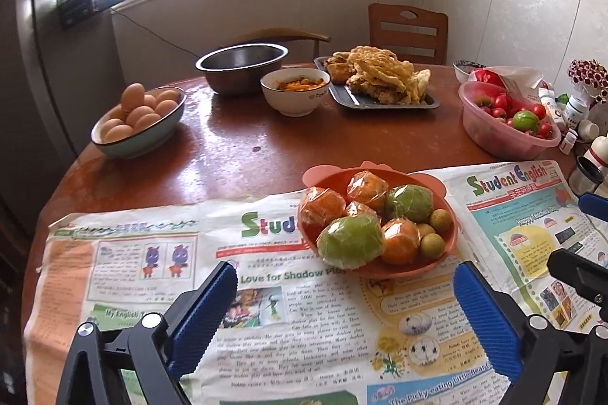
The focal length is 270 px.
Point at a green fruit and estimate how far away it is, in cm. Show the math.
Pixel: (349, 241)
Edge pixels: (317, 248), (383, 237)
Apparent size = sqrt((383 - 317)^2 + (248 - 237)^2) = 67 px
Real size: about 5.0 cm
Distance = focal length * real size / apparent size = 270 * 5.0 / 67 = 20.1 cm
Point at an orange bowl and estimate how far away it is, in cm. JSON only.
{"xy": [323, 176], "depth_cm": 28.9}
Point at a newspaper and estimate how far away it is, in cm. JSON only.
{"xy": [333, 373], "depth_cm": 17.3}
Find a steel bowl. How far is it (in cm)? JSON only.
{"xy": [233, 70], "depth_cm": 40.2}
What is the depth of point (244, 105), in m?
0.455
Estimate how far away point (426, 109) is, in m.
0.459
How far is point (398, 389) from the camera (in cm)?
16.5
